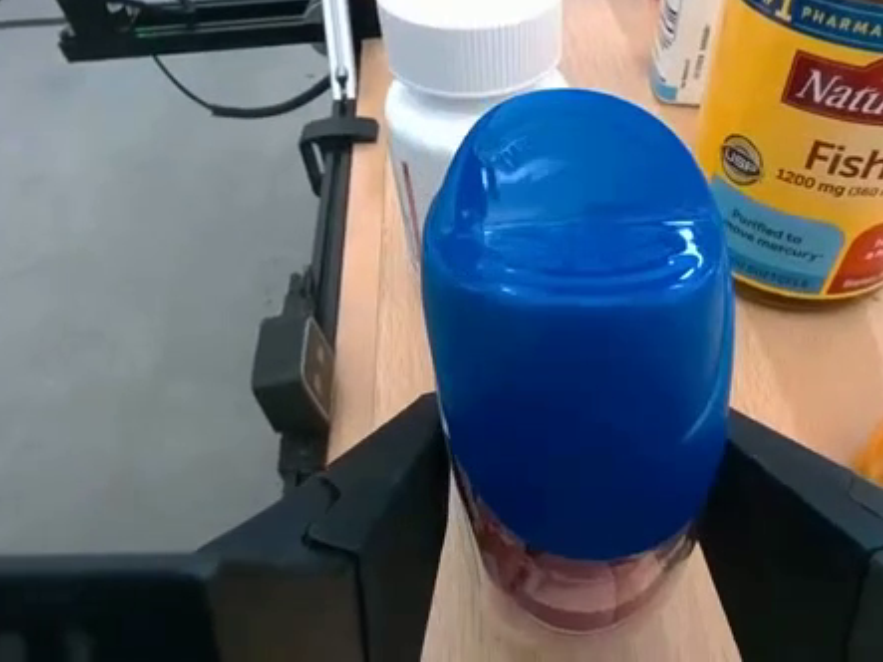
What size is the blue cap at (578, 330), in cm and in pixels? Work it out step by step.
Real size ~ 6.0 cm
Edge pixels: (578, 90), (578, 557)
Size in pixels = 557 - 90 = 467 px
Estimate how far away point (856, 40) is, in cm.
14.1
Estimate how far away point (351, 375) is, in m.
0.34
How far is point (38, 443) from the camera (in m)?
1.20
